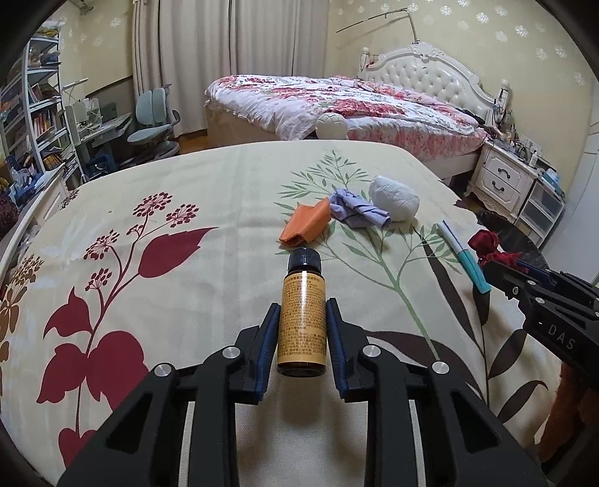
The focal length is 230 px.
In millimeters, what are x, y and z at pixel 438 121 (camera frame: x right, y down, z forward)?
(752, -712, 938)

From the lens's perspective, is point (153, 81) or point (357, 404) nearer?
point (357, 404)

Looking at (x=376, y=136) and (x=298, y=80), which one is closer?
(x=376, y=136)

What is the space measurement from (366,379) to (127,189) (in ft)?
1.301

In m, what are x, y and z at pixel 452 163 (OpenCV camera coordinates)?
(0.990, -0.577, 1.180)

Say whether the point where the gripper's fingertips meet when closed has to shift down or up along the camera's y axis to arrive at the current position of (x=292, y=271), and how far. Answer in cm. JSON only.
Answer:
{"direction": "up", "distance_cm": 2.4}

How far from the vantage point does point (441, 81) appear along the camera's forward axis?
1.487m

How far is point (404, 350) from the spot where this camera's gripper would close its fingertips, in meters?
0.077

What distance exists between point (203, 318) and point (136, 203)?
0.217 m

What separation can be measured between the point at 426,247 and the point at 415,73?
264.8cm

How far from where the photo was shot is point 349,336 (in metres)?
0.085

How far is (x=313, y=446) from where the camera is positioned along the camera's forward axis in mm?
92

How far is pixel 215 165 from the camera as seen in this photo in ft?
1.037

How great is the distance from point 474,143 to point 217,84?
2.000m

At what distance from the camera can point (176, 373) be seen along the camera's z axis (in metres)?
0.061

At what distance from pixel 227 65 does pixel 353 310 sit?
2.978 metres

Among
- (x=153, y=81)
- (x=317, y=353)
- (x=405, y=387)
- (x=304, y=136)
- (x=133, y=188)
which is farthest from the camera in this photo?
(x=153, y=81)

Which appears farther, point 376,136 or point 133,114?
point 133,114

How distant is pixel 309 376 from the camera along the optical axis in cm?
10.0

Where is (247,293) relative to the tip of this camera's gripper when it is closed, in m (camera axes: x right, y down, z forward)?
(-0.039, -0.005, 0.032)

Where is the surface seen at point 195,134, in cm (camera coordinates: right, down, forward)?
(-129.6, -144.1, 234.4)

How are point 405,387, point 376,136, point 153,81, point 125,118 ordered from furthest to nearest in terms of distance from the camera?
point 153,81, point 125,118, point 376,136, point 405,387

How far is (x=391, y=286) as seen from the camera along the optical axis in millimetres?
172

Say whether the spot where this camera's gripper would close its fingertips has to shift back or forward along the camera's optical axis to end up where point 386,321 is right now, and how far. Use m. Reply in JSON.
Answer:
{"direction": "forward", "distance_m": 0.019}

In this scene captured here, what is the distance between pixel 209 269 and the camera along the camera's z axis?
177 mm

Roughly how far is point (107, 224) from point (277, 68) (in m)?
3.074

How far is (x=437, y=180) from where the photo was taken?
33.0 cm
